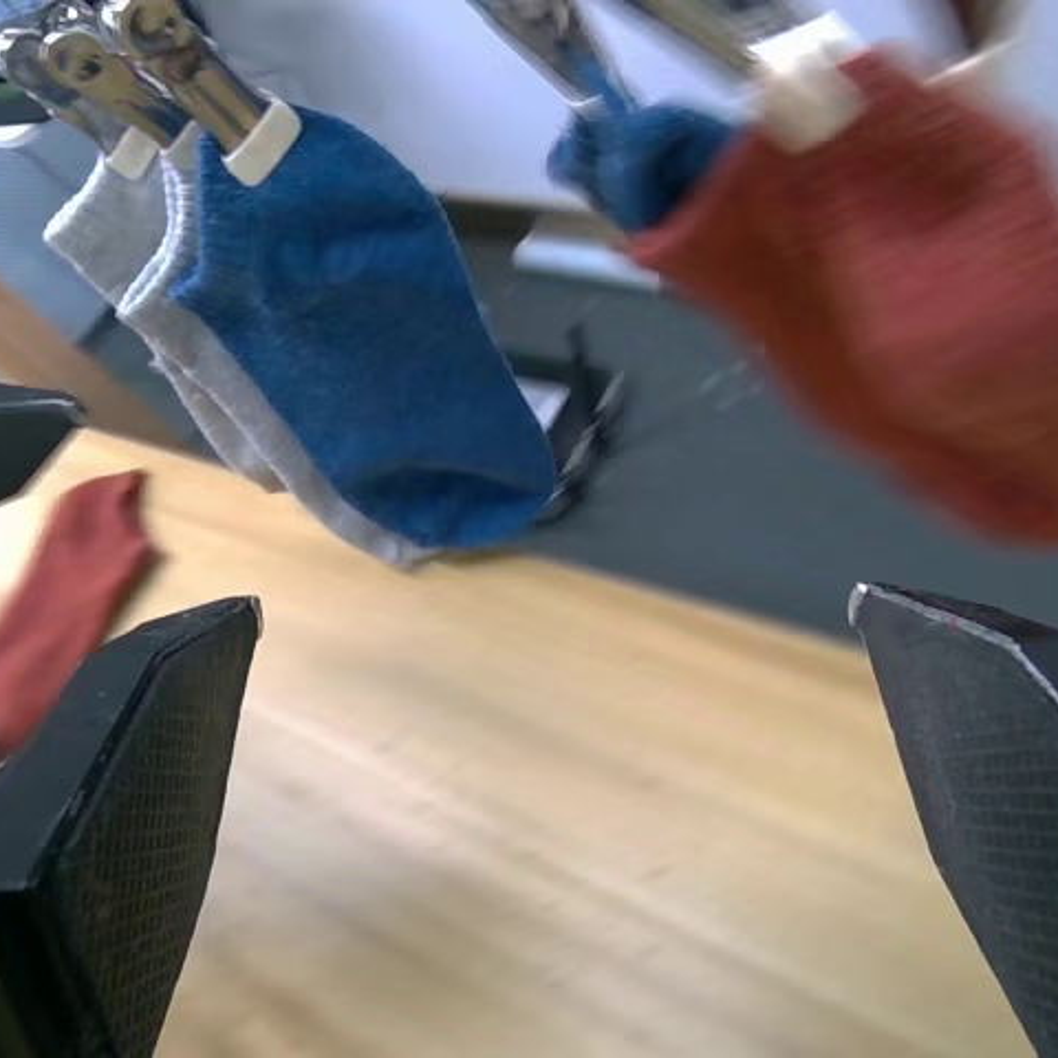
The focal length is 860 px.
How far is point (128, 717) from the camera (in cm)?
7.0
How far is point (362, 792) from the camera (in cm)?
31.9
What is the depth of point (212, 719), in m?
0.087
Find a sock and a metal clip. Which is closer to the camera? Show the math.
Sock: pixel (329, 276), depth ~ 25.8 cm
Metal clip: pixel (558, 34), depth ~ 16.1 cm
Depths: 16.1 < 25.8
Closer: metal clip
